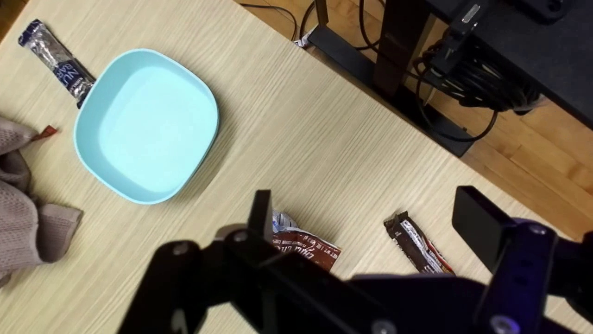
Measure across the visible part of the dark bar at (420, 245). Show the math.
Physical size ≈ 3.3 cm
Edge pixels: (407, 256), (428, 239)
Apparent size = √((428 - 407)² + (256 - 239)²) = 27 px
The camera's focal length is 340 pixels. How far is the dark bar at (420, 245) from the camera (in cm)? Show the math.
Distance from the camera = focal length × physical size / apparent size = 340 × 3.3 / 27 = 41.6 cm
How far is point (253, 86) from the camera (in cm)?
46.0
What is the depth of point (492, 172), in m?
1.06
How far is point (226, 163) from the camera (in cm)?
45.9
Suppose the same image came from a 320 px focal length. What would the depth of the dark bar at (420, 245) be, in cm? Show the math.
Distance from the camera = focal length × physical size / apparent size = 320 × 3.3 / 27 = 39.1 cm
